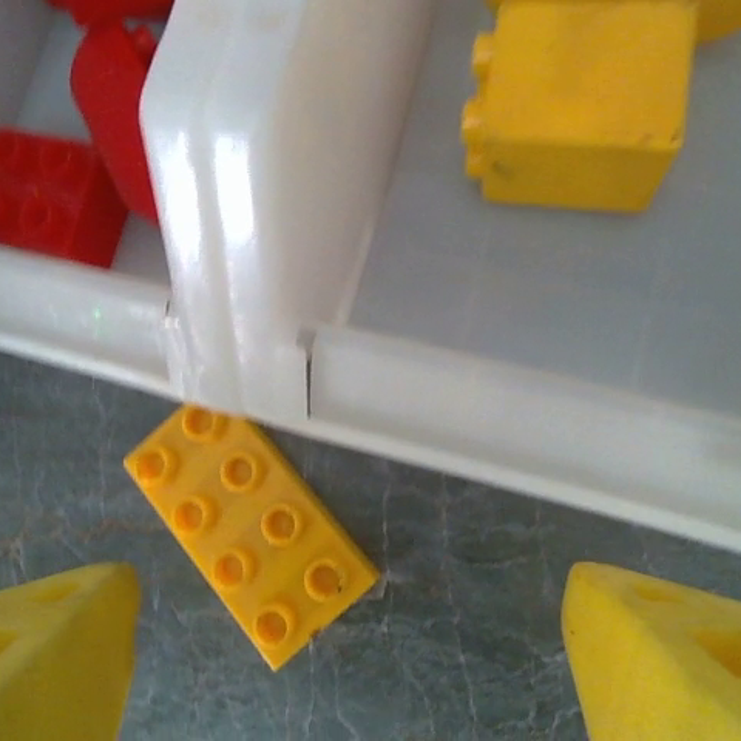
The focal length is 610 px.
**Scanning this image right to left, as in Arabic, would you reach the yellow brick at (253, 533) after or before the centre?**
After

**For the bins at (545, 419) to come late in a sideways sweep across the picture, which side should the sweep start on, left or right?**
Left

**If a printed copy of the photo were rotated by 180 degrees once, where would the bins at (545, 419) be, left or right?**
Left

